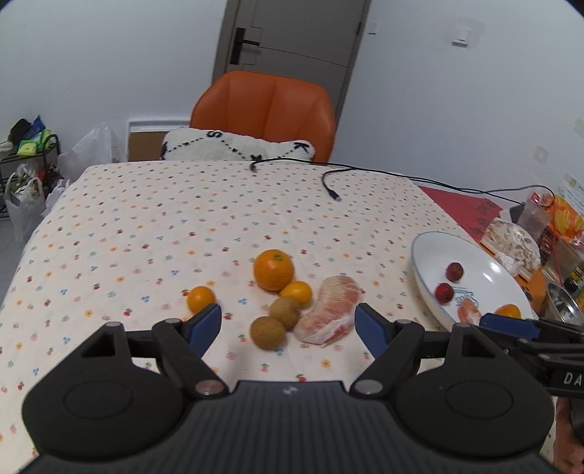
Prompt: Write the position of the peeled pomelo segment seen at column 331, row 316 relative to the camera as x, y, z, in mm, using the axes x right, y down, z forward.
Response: [35, 62, 221]

